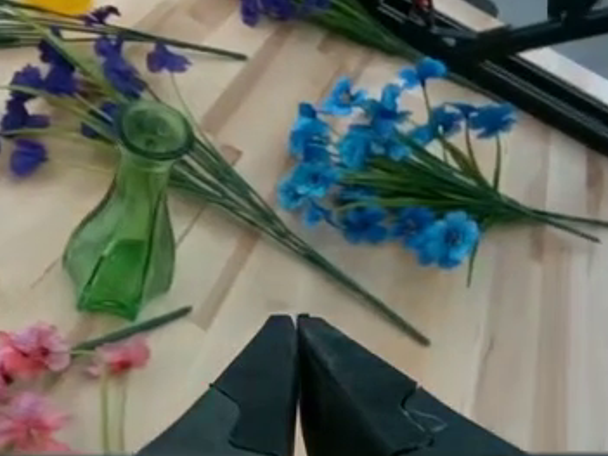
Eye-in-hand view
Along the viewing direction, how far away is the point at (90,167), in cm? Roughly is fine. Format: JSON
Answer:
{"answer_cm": 37}
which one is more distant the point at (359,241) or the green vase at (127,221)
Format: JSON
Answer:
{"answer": "point at (359,241)"}
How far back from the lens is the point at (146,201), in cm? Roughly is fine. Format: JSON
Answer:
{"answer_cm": 27}
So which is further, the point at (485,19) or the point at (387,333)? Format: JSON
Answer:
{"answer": "point at (485,19)"}
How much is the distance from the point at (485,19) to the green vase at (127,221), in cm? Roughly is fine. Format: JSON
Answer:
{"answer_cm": 61}
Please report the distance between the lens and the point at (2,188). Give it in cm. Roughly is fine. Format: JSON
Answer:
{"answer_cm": 34}
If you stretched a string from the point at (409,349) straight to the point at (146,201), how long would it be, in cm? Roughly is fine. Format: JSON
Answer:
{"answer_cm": 21}
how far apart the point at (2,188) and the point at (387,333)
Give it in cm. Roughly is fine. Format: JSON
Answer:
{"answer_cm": 27}
